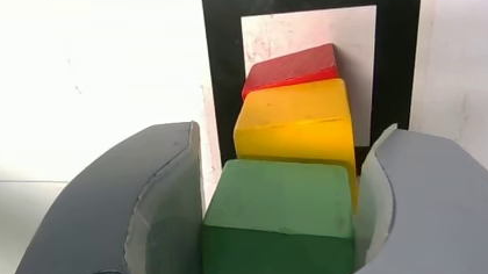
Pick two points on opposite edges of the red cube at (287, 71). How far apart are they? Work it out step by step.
True size ≈ 3.9 cm
Edge pixels: (246, 81), (335, 60)
Size in pixels = sqrt((335 - 246)^2 + (81 - 60)^2) = 91 px
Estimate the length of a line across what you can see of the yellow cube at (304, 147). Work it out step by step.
True size ≈ 3.9 cm
Edge pixels: (238, 154), (352, 142)
Size in pixels = sqrt((352 - 238)^2 + (154 - 142)^2) = 115 px
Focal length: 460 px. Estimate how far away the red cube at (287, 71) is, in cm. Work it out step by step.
Depth = focal length * true size / size in pixels = 460 * 3.9 / 91 = 19.7 cm
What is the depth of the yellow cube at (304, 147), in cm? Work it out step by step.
Depth = focal length * true size / size in pixels = 460 * 3.9 / 115 = 15.6 cm
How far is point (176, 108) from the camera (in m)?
0.249
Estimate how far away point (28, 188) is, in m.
0.302
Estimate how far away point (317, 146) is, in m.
0.153
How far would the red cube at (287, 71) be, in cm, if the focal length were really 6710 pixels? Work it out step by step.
Depth = focal length * true size / size in pixels = 6710 * 3.9 / 91 = 287.6 cm
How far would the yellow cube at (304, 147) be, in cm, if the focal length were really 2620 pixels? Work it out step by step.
Depth = focal length * true size / size in pixels = 2620 * 3.9 / 115 = 88.9 cm
